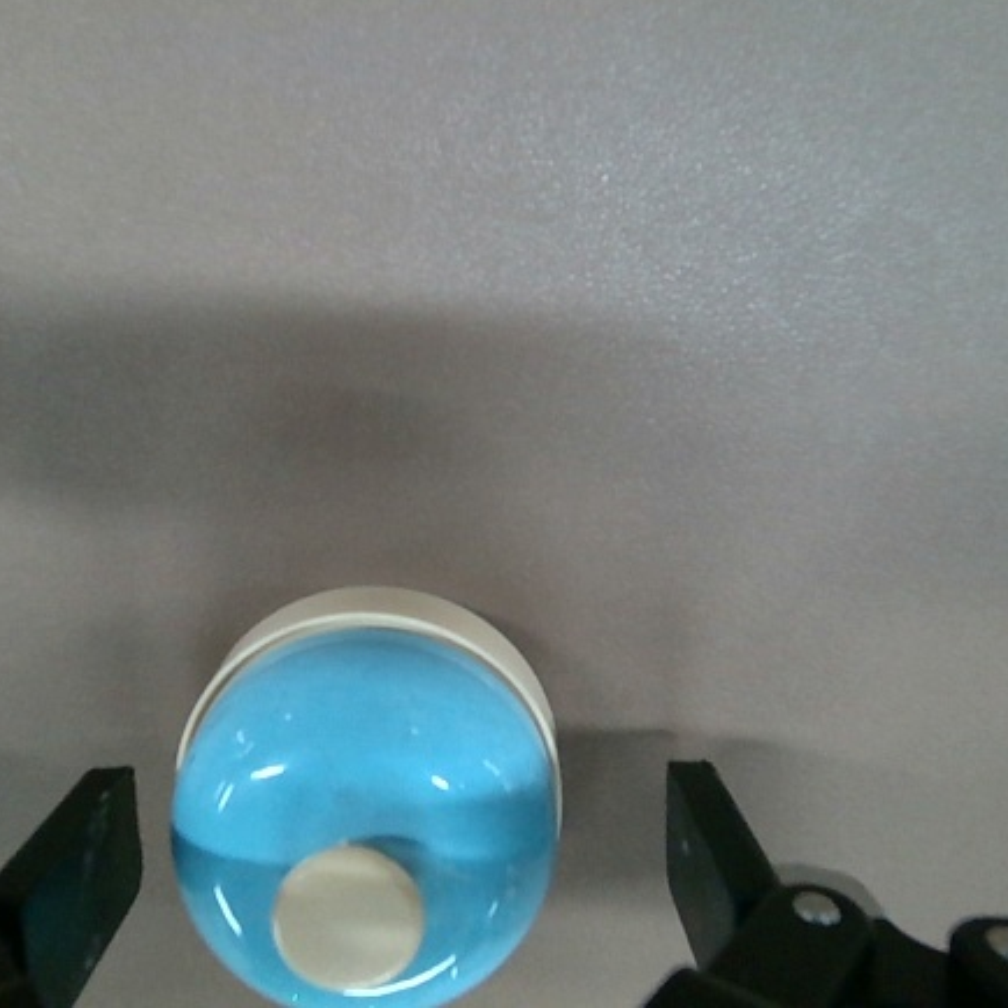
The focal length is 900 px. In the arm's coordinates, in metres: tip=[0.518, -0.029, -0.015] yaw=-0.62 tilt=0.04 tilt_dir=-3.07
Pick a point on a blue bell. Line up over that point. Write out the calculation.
Blue bell: pixel (368, 790)
Where the gripper would land: (400, 781)
Error right in the image ~ 0.000 m
Error up in the image ~ 0.021 m
Image right, in the arm's axes = (cos(yaw), sin(yaw)) = (cos(-0.62), sin(-0.62)) = (0.814, -0.581)
Image up, in the arm's axes = (-sin(yaw), cos(yaw)) = (0.581, 0.814)
Move = error right * image right + error up * image up = 0.000 * (0.814, -0.581) + 0.021 * (0.581, 0.814) = (0.012, 0.017) m
New position = tip + move = (0.518, -0.029) + (0.012, 0.017) = (0.530, -0.012) m
Distance to move = sqrt(0.012**2 + 0.017**2) = 0.021 m
Lined up before moving (within 0.02 m)? 0.021 >= 0.02, so no
